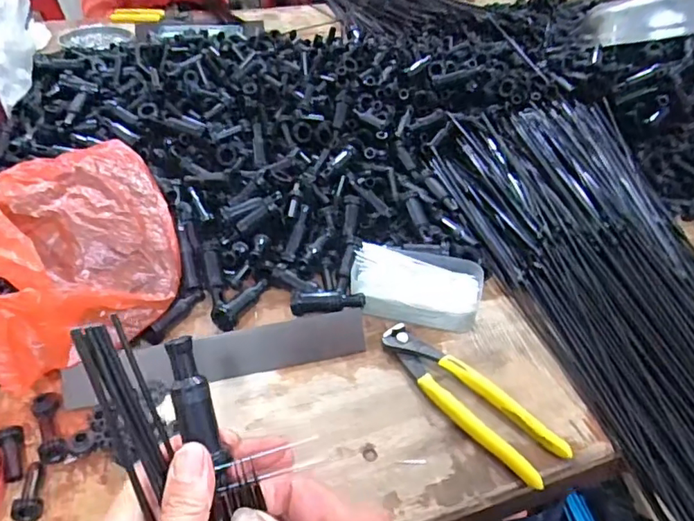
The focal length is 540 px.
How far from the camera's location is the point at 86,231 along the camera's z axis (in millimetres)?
466

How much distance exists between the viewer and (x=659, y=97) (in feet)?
2.536

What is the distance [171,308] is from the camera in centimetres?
47.9

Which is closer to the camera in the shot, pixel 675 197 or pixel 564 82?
pixel 675 197

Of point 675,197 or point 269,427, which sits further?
point 675,197

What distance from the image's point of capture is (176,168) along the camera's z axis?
2.030 feet

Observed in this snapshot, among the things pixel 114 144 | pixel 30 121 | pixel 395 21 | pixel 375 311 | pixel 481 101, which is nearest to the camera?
pixel 375 311

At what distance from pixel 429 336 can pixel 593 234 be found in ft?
0.670

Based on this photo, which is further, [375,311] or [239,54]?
[239,54]

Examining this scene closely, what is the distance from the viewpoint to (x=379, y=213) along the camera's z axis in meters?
0.587

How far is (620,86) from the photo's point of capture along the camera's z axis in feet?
2.600

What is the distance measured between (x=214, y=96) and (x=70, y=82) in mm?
182

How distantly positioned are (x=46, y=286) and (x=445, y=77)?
0.581 metres

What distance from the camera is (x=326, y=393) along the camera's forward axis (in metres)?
0.443

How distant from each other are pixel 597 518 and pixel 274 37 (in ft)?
2.897

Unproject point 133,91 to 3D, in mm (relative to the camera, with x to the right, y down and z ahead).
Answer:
(-270, -214, 688)

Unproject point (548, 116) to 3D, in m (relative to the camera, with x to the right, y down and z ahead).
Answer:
(0.259, -0.185, 0.699)

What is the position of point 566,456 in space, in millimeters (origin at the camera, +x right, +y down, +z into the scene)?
(160, 142, 396)

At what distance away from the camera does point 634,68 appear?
0.813 m

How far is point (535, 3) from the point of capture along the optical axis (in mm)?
1203

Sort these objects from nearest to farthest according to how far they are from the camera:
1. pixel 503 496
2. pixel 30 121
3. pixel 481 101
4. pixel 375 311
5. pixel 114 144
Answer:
pixel 503 496, pixel 375 311, pixel 114 144, pixel 30 121, pixel 481 101

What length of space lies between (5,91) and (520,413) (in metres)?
0.696

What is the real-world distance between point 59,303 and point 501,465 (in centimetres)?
34.0
